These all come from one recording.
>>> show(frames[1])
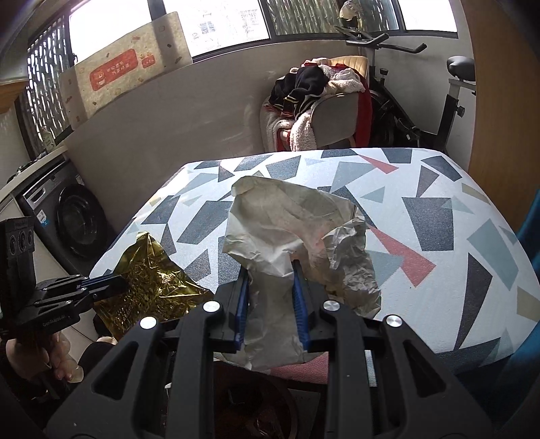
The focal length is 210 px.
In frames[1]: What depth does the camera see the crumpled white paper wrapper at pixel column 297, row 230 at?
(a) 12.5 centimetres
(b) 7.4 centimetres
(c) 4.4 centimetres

(a) 12.5 centimetres

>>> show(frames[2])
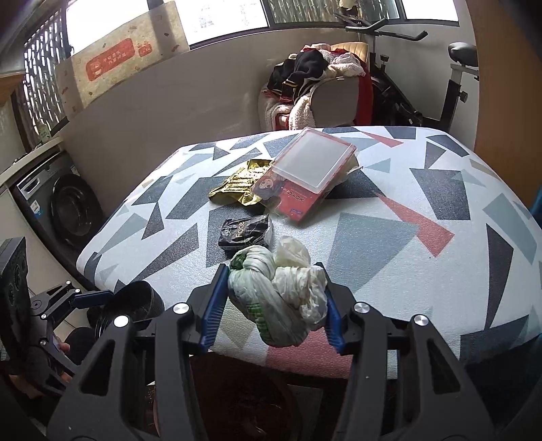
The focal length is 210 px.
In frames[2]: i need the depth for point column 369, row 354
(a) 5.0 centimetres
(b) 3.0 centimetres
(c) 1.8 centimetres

(a) 5.0 centimetres

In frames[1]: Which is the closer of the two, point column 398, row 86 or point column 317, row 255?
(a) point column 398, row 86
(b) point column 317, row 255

(b) point column 317, row 255

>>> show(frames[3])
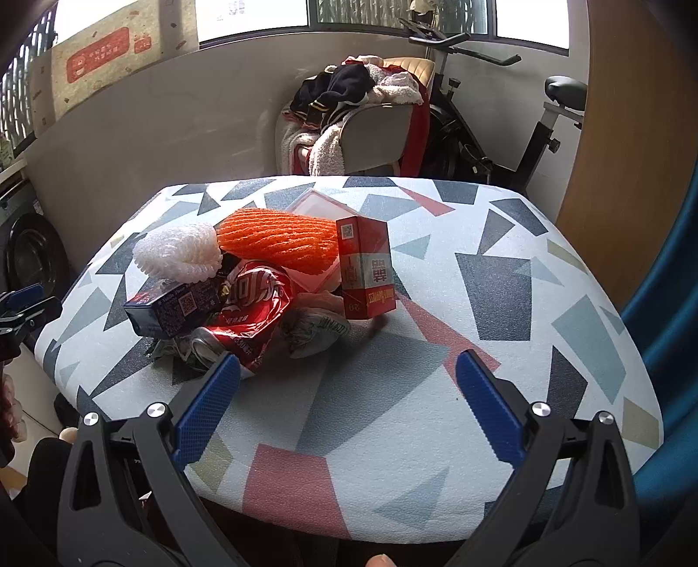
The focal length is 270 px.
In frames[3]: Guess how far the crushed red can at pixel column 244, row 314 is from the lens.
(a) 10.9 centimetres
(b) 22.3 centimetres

(b) 22.3 centimetres

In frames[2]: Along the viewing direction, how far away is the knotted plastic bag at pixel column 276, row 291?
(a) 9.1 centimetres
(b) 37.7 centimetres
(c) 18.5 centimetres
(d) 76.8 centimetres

(a) 9.1 centimetres

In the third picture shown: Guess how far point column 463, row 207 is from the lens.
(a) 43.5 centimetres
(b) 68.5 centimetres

(a) 43.5 centimetres

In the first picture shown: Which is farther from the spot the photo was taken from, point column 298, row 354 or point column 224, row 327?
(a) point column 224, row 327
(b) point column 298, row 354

(b) point column 298, row 354

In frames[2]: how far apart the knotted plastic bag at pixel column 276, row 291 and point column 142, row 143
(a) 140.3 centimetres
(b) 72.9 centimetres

(a) 140.3 centimetres

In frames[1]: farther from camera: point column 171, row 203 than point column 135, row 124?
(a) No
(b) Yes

(a) No

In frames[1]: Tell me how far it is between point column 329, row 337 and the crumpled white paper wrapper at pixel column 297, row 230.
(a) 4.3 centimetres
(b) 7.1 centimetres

(b) 7.1 centimetres

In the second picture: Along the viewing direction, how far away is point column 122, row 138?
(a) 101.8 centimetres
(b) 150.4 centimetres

(a) 101.8 centimetres

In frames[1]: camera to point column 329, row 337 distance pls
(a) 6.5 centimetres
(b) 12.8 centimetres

(a) 6.5 centimetres

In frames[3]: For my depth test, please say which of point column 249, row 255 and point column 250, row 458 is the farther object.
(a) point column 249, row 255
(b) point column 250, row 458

(a) point column 249, row 255

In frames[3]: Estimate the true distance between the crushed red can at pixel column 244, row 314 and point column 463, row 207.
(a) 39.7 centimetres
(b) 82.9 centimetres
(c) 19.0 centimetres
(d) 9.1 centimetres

(a) 39.7 centimetres

